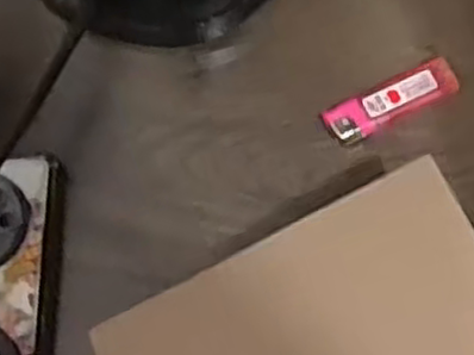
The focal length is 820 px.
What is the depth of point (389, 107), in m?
0.451
